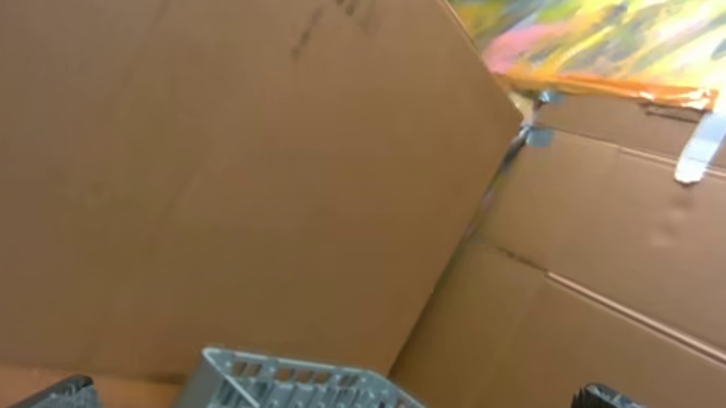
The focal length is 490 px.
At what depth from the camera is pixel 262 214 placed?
2.433 feet

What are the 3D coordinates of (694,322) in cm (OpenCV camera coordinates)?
(54.5, 19.5, 82.2)

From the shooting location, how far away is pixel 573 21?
1208mm

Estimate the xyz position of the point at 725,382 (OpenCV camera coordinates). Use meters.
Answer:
(0.559, 0.277, 0.770)

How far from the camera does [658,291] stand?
2.853 ft

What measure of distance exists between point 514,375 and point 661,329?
26.9cm

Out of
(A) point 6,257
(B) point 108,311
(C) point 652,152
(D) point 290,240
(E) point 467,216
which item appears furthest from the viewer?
(E) point 467,216

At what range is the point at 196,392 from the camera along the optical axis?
61.0 cm

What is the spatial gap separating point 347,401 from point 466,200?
0.490 meters

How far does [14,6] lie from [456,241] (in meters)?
0.887

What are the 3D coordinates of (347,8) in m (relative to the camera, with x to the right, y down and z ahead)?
(-0.023, -0.276, 0.710)

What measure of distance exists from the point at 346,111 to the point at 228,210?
239mm

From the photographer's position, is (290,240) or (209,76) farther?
(290,240)

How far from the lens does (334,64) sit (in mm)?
730

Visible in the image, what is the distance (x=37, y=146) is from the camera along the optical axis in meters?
0.518

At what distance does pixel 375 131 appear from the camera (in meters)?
0.829

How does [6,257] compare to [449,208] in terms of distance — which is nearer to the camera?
[6,257]

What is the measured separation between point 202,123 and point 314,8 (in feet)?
0.719

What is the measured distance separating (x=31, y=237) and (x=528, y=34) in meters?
1.176

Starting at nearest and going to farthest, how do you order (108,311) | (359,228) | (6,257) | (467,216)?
(6,257) → (108,311) → (359,228) → (467,216)

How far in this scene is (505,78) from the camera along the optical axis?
4.052ft

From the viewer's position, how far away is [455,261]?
3.685ft
